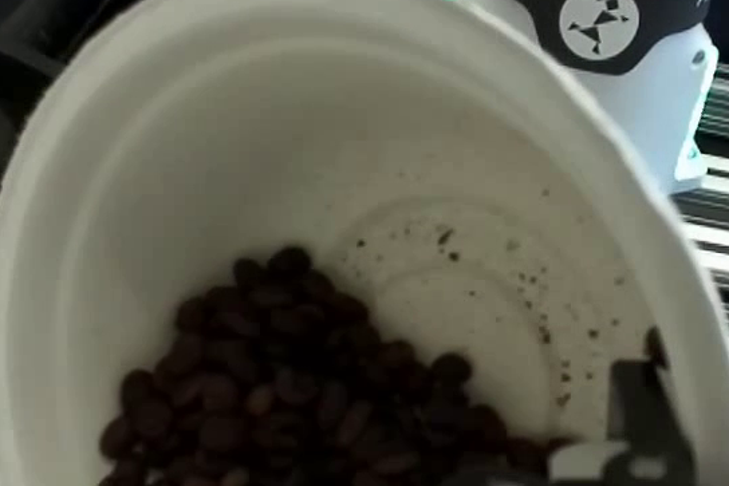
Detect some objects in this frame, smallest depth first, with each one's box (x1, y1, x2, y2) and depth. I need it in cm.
1. brown coffee bean: [198, 414, 247, 454]; 20.1 cm
2. brown coffee bean: [99, 415, 137, 459]; 20.5 cm

